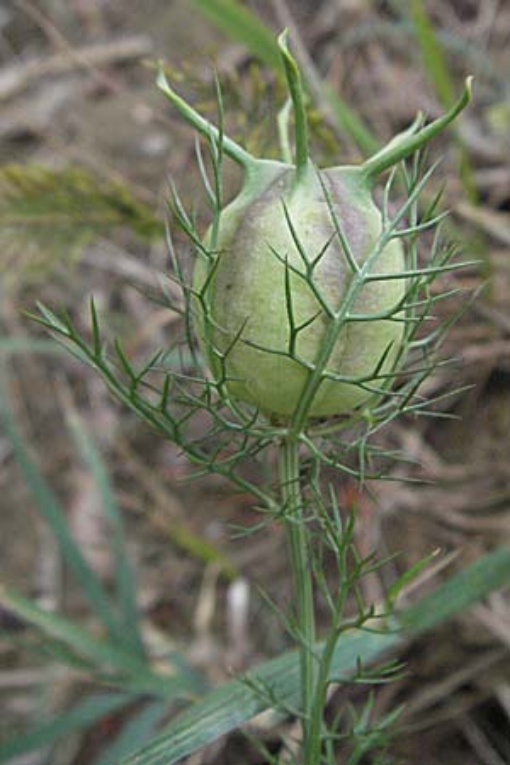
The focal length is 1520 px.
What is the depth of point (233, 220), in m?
0.162
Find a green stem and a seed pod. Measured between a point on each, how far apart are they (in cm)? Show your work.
Green stem: pixel (300, 580), depth ≈ 17.5 cm
Seed pod: pixel (303, 274), depth ≈ 15.6 cm
Offset across the image ≈ 3.4 cm
Depth offset = 17.5 - 15.6 = 1.9 cm
Total distance = √(offset across the image² + depth offset²) = √(3.4² + 1.9²) = 3.9 cm
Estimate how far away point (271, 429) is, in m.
0.172
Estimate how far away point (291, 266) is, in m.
0.157
